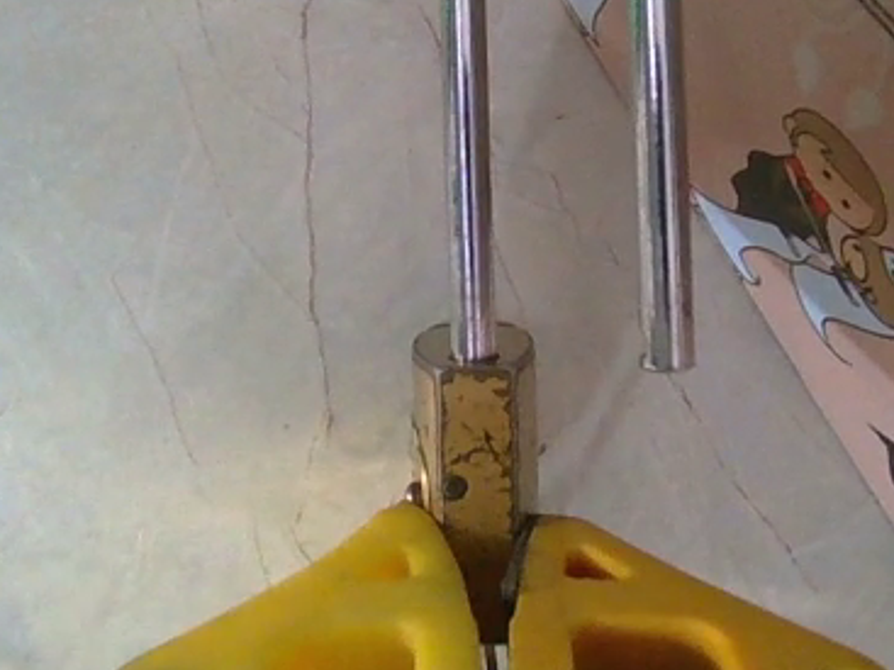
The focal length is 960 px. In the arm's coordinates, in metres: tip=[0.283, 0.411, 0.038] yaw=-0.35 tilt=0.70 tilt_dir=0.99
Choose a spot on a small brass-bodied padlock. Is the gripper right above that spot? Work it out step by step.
Small brass-bodied padlock: at (471, 417)
Going straight down, the gripper lands at: (457, 553)
Offset right in the picture ≈ -0.004 m
Offset up in the picture ≈ 0.016 m
Picture right, in the arm's axes = (cos(yaw), sin(yaw)) = (cos(-0.35), sin(-0.35)) = (0.939, -0.343)
Picture up, in the arm's axes = (-sin(yaw), cos(yaw)) = (0.343, 0.939)
Move = offset right · picture right + offset up · picture up = -0.004 · (0.939, -0.343) + 0.016 · (0.343, 0.939) = (0.002, 0.016) m
New position = tip + move = (0.283, 0.411) + (0.002, 0.016) = (0.285, 0.427) m
Length of the move = √(0.002² + 0.016²) = 0.016 m
Lined up (within 0.02 m)? 0.016 < 0.02, so yes
